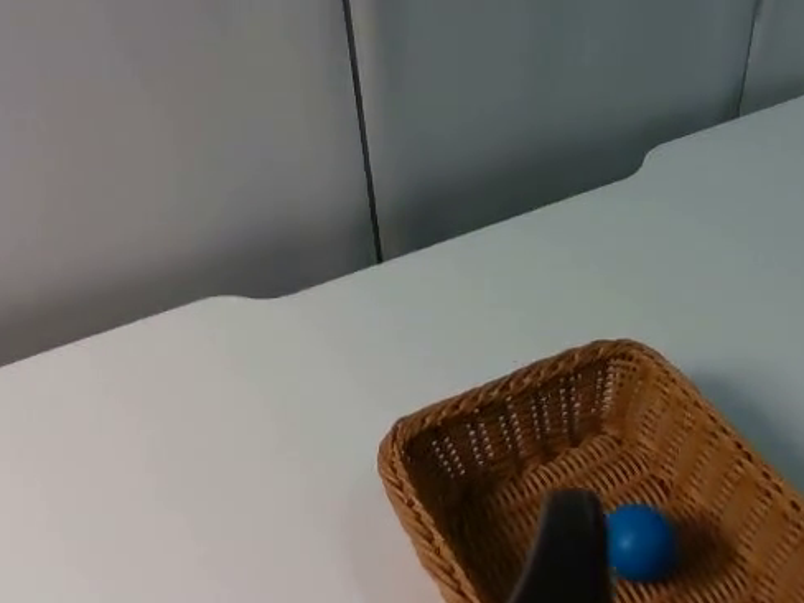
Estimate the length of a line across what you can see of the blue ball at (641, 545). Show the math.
Actual size ≈ 4.1 cm
Edges: (641, 504), (641, 580)
Apparent size = 580 − 504 = 76 px
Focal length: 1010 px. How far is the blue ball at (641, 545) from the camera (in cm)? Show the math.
Depth = focal length × actual size ÷ apparent size = 1010 × 4.1 ÷ 76 = 54.5 cm
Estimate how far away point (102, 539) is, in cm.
61.9
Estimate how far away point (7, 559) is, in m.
0.61
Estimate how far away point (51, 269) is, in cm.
76.4
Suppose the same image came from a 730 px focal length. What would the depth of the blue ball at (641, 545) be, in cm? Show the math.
Depth = focal length × actual size ÷ apparent size = 730 × 4.1 ÷ 76 = 39.4 cm
